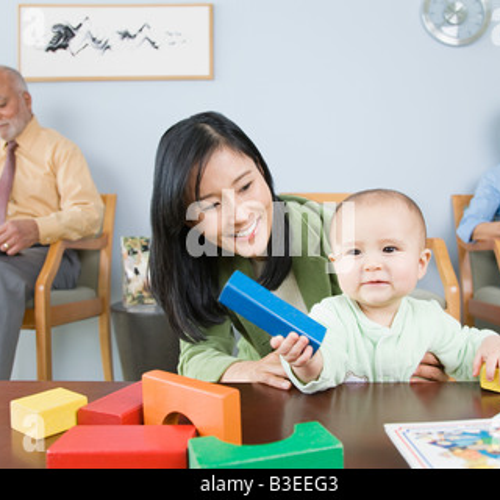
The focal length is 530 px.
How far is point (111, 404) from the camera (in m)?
0.665
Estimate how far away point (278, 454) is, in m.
0.494
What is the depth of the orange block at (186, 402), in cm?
60.7
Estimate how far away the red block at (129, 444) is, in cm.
53.4
